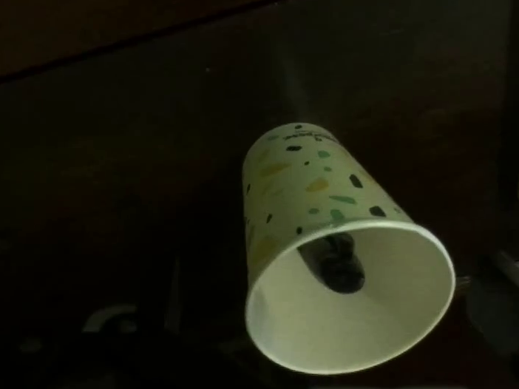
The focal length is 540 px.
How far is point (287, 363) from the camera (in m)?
0.248
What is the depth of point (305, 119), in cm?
29.4
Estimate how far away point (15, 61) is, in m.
0.259
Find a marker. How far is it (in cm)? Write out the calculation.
Pixel: (334, 265)
Edges: (313, 273), (357, 258)
Span in pixels = sqrt((357 - 313)**2 + (273 - 258)**2) = 46 px
Real span ~ 1.6 cm
Distance from the camera = focal length * real span / span in pixels = 540 * 1.6 / 46 = 18.8 cm
